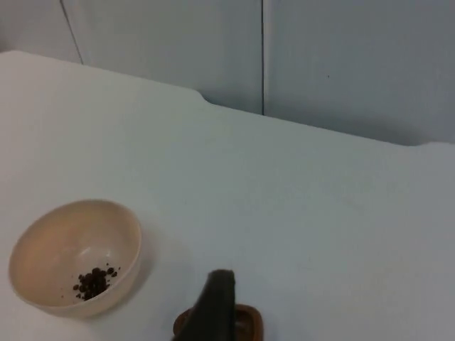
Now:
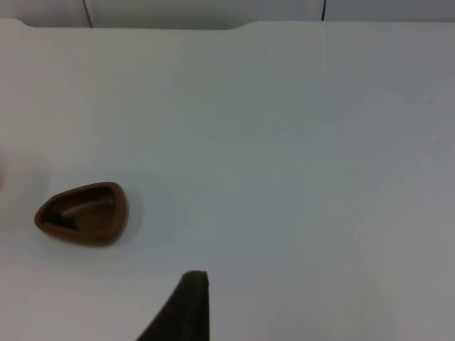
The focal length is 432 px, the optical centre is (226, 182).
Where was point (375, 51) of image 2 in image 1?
out of view
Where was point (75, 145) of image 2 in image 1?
[225, 246]
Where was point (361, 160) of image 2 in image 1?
out of view
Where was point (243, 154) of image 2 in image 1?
[399, 312]
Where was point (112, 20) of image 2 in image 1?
[284, 110]
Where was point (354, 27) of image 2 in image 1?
out of view
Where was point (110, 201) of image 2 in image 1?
[247, 328]
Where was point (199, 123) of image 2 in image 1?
[354, 255]
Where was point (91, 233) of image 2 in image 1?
out of view
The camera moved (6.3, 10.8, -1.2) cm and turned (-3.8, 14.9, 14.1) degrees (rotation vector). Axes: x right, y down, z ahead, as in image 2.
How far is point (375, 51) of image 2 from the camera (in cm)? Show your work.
Match in image 1: out of view, so can't triangulate
Depth by eye ≈ 66.0 cm
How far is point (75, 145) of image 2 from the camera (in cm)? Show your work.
Match in image 1: (225, 246)
Lens distortion: small
With the camera's turn undone = (225, 246) rotated by (3.8, -14.9, -14.1) degrees = (124, 231)
Parallax in y = 231 − 145 = 86 px
Pixels from centre = 231 − 182 = 49 px
Depth = (focal length × move down − pixels from centre × move ahead) / parallax = (432 × 10.8 − 49 × (-1.2)) / 86 = (4665.6 − (-58.8)) / 86 = 4724.4 / 86 = 54.9 cm
